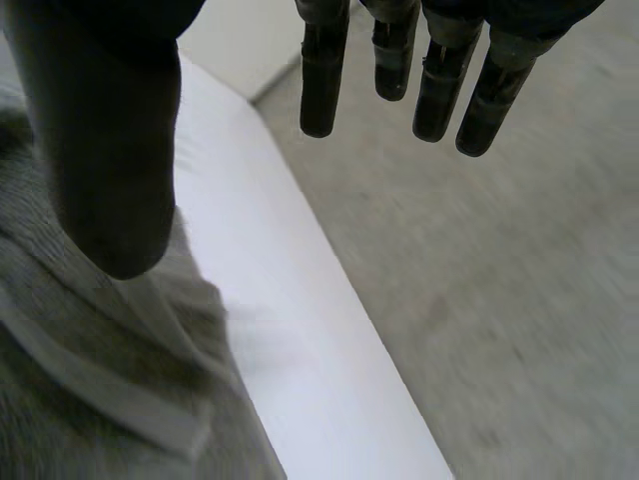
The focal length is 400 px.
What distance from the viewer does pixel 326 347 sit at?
475 millimetres

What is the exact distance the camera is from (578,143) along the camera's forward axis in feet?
1.814

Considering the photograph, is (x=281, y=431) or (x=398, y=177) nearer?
(x=281, y=431)

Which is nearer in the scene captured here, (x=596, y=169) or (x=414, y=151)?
(x=596, y=169)

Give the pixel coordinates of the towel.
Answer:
(81, 361)

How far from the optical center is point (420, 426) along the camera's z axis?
563 millimetres

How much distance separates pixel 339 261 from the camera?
2.322 ft

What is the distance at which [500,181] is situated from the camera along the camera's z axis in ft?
1.958

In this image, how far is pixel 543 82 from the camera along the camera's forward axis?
59.2 centimetres

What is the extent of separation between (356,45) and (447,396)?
66.2 centimetres

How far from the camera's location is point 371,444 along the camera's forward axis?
16.80 inches

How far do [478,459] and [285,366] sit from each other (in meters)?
0.351

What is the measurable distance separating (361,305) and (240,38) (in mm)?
548

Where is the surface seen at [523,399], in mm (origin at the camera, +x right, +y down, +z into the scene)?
(281, 220, 528)

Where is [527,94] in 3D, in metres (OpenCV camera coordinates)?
(0.326, -0.219, 0.601)

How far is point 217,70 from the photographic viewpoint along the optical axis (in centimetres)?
77.7

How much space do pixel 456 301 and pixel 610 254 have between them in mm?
207
